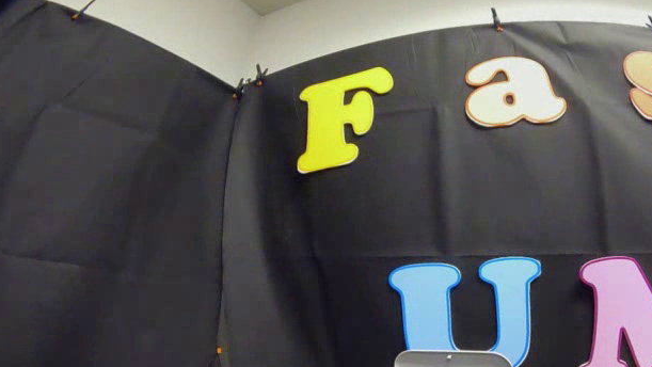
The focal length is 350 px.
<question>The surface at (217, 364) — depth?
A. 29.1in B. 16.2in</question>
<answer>A</answer>
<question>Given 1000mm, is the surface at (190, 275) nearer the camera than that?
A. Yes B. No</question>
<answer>A</answer>
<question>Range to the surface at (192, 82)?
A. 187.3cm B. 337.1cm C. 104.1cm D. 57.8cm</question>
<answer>C</answer>
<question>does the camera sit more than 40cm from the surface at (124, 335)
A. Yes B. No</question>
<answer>A</answer>
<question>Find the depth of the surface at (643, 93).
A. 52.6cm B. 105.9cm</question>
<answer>A</answer>
